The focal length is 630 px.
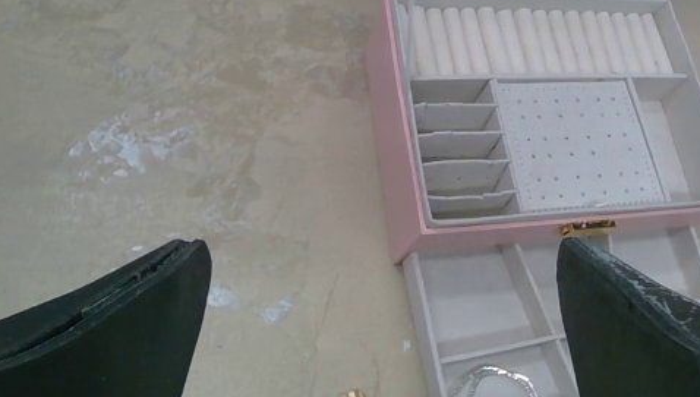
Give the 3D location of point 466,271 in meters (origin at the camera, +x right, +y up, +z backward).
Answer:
(0.082, -0.050, -0.438)

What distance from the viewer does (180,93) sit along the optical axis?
17.93 inches

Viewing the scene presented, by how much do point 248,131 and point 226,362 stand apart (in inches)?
6.15

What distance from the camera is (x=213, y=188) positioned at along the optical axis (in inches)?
17.17

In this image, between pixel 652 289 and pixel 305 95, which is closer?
pixel 652 289

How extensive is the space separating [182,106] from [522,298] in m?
0.273

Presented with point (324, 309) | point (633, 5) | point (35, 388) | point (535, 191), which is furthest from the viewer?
point (633, 5)

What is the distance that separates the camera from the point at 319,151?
0.457 meters

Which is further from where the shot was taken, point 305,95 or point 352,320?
point 305,95

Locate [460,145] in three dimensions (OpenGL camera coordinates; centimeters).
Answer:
(7.1, 3.4, -39.7)

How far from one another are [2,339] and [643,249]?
458 millimetres

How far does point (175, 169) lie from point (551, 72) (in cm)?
26.7

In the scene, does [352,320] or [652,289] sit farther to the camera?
[352,320]

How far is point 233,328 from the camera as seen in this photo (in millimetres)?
409

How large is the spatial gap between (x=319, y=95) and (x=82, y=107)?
16.2cm

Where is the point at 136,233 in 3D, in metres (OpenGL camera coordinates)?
(-0.134, -0.021, -0.419)

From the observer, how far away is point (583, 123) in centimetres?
41.3

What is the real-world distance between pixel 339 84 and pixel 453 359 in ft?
0.707

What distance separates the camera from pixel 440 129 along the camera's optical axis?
40.7 centimetres

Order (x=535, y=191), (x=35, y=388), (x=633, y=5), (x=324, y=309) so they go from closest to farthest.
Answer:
(x=35, y=388)
(x=535, y=191)
(x=324, y=309)
(x=633, y=5)

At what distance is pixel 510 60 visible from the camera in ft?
1.392

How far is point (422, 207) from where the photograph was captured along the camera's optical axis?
0.371 metres

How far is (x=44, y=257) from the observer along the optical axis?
0.407 metres
